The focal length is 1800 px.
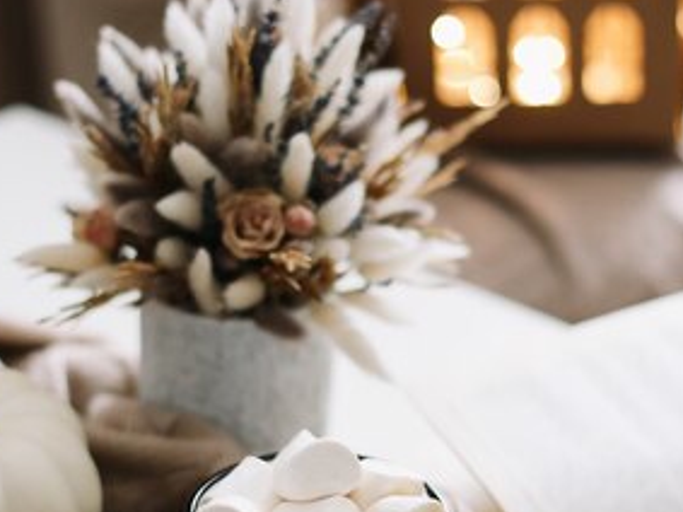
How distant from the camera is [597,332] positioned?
1.07 m

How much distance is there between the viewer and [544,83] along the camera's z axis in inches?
67.3

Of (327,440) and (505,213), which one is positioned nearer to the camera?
(327,440)

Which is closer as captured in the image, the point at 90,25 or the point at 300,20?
the point at 300,20

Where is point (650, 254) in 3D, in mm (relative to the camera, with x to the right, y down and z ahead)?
(282, -1, 1635)

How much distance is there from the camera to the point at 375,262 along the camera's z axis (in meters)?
0.94

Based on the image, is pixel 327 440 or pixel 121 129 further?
pixel 121 129

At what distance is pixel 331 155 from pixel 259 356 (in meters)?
0.13

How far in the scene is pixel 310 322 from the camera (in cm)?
98

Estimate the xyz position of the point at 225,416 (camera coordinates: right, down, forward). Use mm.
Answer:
(-65, 90, 1005)

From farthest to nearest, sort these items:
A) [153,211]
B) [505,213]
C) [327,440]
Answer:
[505,213] > [153,211] > [327,440]

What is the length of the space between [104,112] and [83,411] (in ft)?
0.61

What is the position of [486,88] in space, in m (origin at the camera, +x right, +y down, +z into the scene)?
(0.14, -0.16, 1.71)

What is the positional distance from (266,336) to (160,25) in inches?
30.6

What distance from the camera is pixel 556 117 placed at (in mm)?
1722

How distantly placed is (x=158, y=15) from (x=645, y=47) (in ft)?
1.50

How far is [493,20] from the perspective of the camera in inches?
66.1

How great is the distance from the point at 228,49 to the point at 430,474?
0.91ft

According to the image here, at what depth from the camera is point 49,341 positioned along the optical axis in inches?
44.7

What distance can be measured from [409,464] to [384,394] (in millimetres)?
101

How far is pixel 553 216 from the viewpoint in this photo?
5.39ft

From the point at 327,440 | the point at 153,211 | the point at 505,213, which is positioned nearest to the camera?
the point at 327,440

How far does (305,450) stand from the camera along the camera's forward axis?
79 cm
